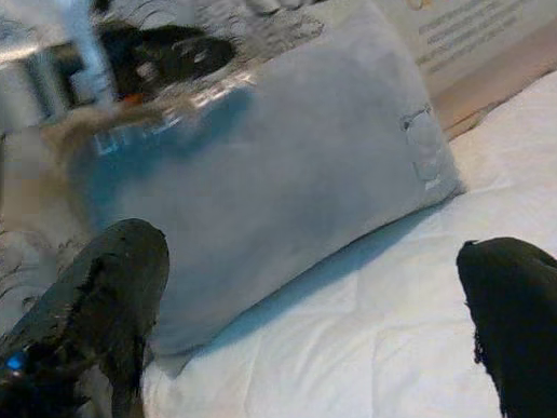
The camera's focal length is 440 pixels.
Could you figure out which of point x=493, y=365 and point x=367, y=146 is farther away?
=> Point x=367, y=146 is further away.
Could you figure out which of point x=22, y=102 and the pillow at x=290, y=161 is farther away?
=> The pillow at x=290, y=161 is further away.
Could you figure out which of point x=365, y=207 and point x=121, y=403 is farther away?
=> Point x=365, y=207 is further away.
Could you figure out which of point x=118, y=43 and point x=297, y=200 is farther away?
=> Point x=297, y=200 is further away.
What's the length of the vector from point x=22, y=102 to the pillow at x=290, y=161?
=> roughly 22.0cm
